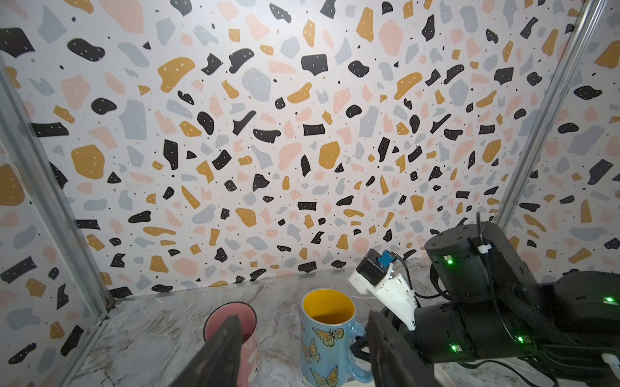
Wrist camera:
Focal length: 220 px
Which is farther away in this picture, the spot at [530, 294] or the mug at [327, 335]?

It would be the mug at [327, 335].

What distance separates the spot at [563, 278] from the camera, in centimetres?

It's 20.8 centimetres away.

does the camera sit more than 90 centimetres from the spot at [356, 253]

nope

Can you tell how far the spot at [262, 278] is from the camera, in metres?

About 0.647 metres from the camera.

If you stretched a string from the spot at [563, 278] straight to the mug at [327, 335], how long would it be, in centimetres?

Close to 26.2 centimetres.

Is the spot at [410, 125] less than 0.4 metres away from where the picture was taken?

nope

